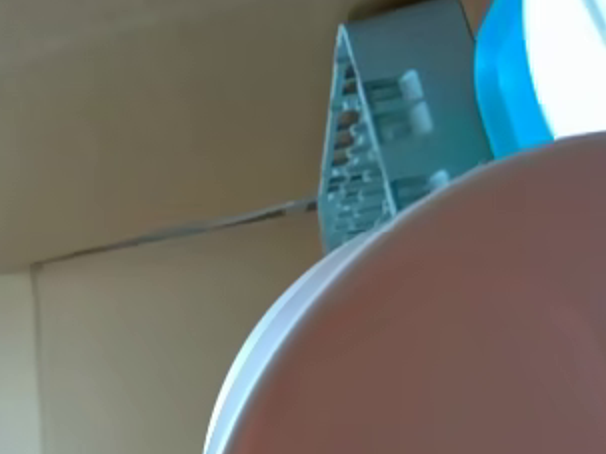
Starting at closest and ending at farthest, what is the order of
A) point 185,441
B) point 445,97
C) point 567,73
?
1. point 567,73
2. point 445,97
3. point 185,441

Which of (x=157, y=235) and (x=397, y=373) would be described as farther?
(x=157, y=235)

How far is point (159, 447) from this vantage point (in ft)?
3.70

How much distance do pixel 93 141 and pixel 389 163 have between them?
0.37 meters

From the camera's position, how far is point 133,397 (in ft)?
3.79

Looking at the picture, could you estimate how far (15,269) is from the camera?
3.949ft

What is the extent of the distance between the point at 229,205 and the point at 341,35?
1.700 ft

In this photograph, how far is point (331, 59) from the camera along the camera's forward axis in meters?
0.71

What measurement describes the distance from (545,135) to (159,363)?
0.87 m

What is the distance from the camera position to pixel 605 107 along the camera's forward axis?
0.40m

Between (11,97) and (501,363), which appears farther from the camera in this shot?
(11,97)

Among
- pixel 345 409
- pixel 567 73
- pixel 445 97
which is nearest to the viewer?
pixel 345 409

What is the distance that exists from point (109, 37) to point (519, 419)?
0.53 metres

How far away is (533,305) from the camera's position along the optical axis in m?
0.13

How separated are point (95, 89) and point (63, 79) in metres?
0.04

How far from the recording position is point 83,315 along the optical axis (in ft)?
3.96

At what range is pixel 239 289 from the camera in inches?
48.85

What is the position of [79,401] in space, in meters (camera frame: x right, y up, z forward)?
(-0.417, -0.325, 1.149)

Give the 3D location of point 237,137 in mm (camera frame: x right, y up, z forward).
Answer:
(-88, 116, 846)

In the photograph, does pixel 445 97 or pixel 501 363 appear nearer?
pixel 501 363

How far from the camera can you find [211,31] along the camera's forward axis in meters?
0.60

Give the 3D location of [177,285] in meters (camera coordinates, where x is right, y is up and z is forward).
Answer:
(-0.246, -0.112, 1.238)

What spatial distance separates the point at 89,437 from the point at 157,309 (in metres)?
0.27
